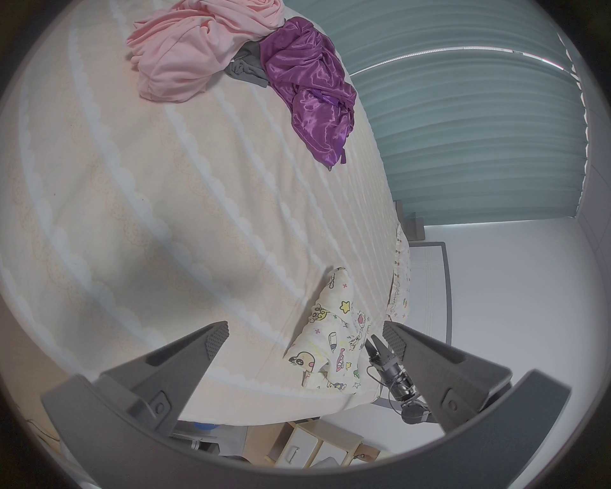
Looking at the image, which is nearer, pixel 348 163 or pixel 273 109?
pixel 273 109

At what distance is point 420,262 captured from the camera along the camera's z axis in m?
1.348

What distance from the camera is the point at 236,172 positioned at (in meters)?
0.186

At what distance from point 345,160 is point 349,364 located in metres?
0.513

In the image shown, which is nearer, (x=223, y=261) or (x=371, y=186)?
(x=223, y=261)

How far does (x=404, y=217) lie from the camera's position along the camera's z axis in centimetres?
172.2

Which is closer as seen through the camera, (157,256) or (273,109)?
(157,256)

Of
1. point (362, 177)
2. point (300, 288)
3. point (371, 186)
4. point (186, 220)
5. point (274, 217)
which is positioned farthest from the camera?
point (371, 186)

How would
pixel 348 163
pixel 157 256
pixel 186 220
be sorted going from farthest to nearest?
pixel 348 163 → pixel 186 220 → pixel 157 256

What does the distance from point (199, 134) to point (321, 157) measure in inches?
9.69

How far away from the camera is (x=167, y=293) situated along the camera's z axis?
0.394 feet

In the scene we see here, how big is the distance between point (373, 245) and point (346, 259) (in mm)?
284

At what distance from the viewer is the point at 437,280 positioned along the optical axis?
3.814ft

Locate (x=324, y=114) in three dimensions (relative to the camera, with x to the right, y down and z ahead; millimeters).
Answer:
(41, -265, 281)

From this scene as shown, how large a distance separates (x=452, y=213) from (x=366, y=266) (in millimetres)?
1626

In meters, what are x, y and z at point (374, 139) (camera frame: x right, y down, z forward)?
(0.464, -0.696, 0.935)

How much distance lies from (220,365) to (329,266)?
268mm

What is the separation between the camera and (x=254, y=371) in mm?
184

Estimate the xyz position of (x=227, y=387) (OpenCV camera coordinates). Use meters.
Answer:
(-0.094, 0.174, 0.150)

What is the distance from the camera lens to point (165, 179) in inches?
4.78

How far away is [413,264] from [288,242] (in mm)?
1537

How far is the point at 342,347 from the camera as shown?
272mm

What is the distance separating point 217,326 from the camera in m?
0.079
